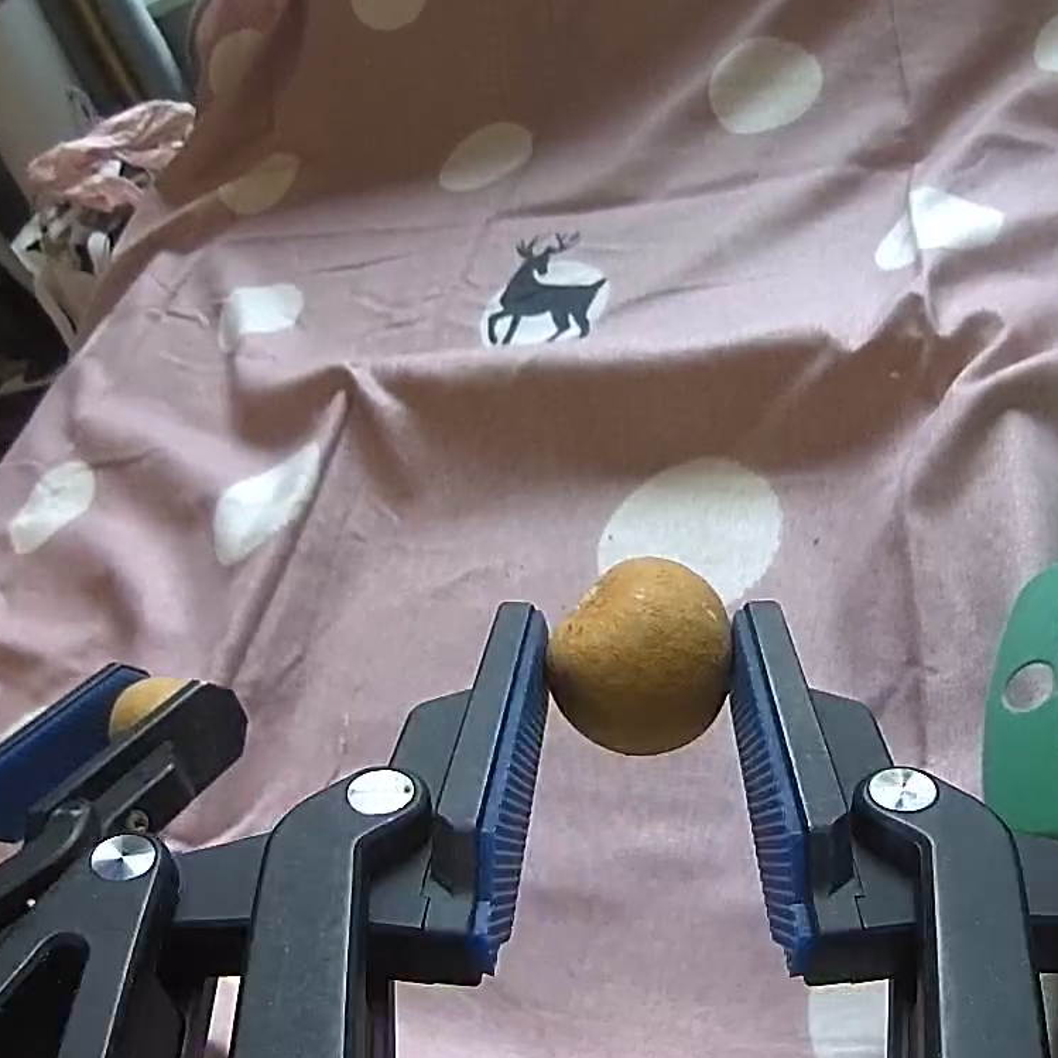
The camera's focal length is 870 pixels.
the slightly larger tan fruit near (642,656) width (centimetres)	2.4
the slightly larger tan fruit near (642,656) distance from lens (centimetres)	11.2
